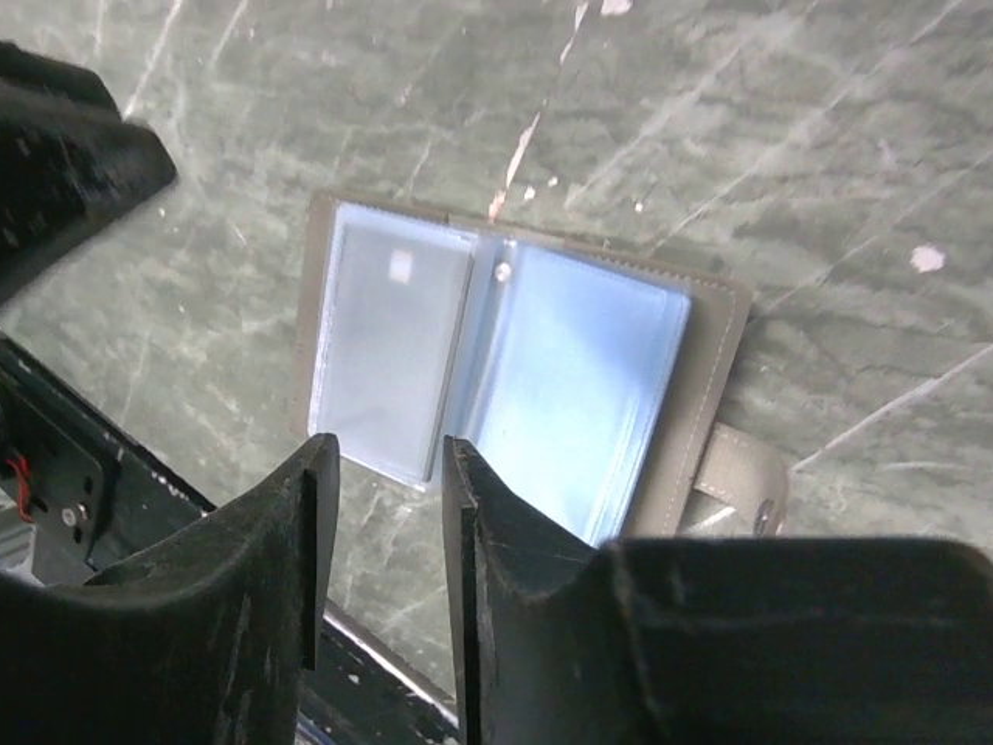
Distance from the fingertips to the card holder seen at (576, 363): 0.09 m.
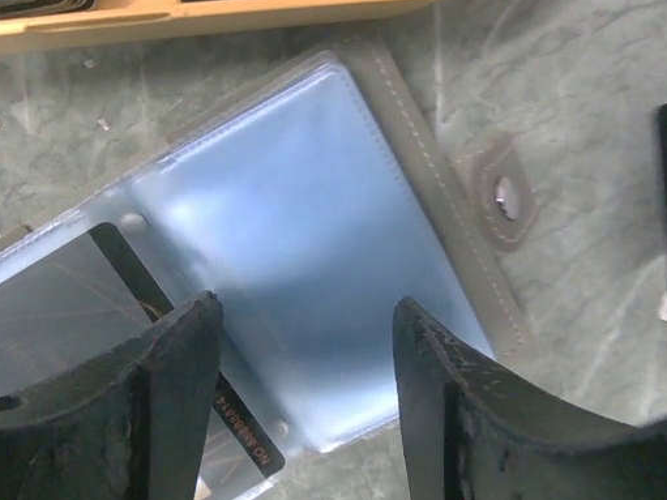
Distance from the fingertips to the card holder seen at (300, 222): 0.02 m.
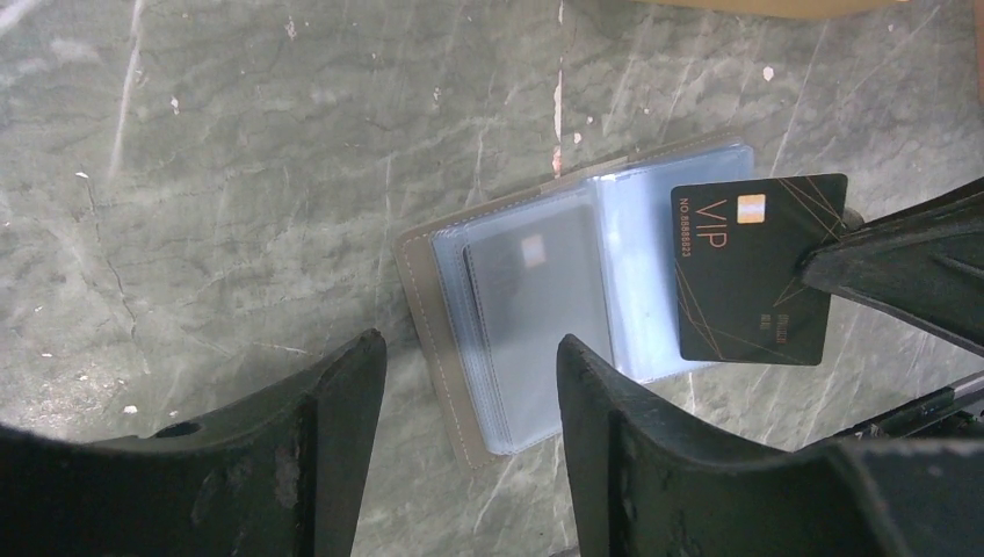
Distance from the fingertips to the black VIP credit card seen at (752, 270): 0.11 m.
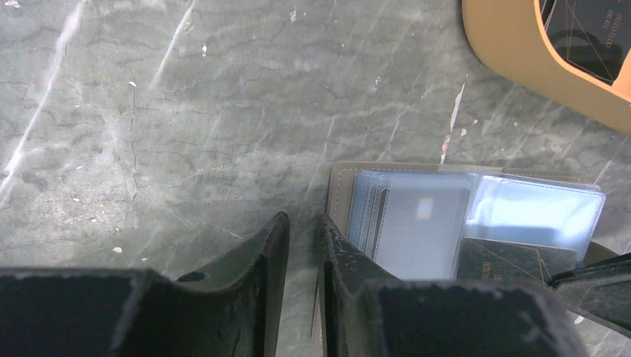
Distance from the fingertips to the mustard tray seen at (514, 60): 0.12 m.
